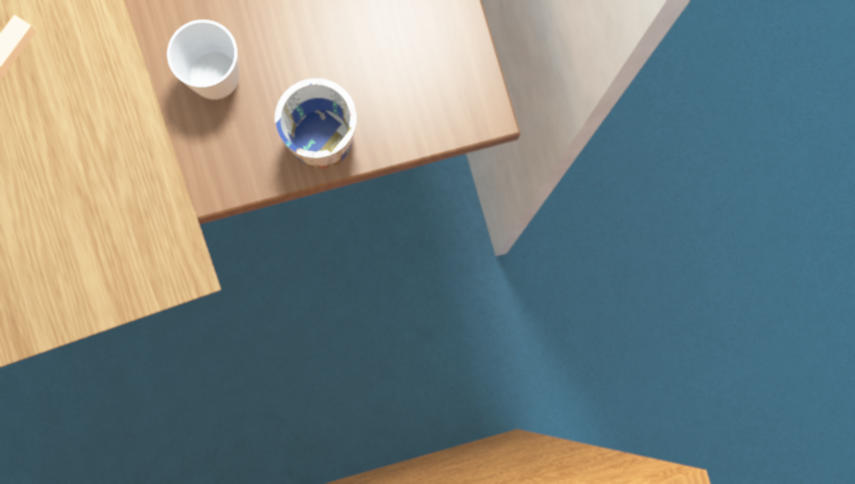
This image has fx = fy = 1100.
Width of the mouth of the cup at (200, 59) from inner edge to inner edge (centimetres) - 5.8 cm
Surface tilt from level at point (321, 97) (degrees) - 86 degrees
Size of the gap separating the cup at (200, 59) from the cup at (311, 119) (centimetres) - 5.2 cm
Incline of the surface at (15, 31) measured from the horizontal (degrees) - 0 degrees
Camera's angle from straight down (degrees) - 8 degrees
